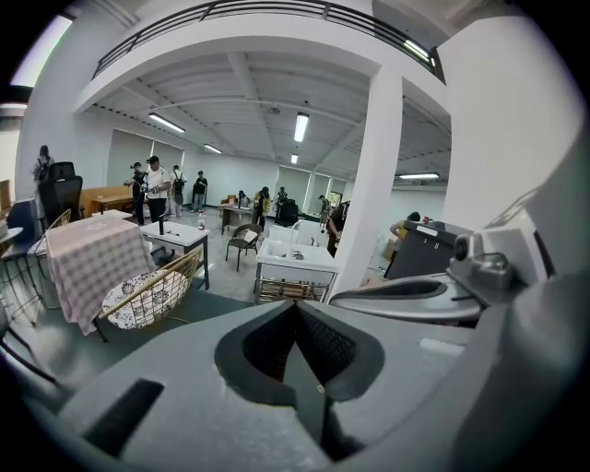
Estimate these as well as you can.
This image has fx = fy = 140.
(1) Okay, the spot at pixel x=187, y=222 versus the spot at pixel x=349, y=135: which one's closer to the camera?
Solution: The spot at pixel x=349, y=135, by the look of it.
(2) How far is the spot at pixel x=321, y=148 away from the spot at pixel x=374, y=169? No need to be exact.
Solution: I'd say 12 ft.
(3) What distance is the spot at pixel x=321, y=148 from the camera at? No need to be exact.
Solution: Looks like 13 ft.
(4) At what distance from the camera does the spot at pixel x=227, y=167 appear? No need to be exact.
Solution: 17 ft from the camera.
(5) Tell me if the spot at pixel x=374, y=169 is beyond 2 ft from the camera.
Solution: yes
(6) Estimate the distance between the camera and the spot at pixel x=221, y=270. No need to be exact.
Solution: Its depth is about 7 ft.
